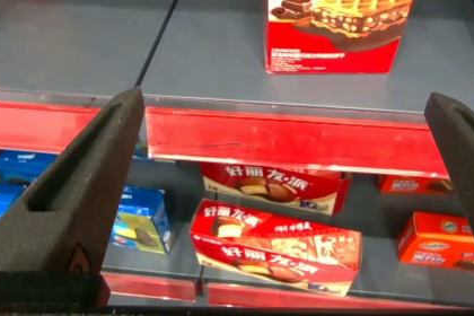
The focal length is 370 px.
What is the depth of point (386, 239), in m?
0.628
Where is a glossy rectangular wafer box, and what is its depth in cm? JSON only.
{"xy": [304, 190], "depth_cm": 62.0}
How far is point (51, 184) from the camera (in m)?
0.082
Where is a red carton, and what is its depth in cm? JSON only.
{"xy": [297, 253], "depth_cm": 50.6}
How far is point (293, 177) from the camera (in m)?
0.605
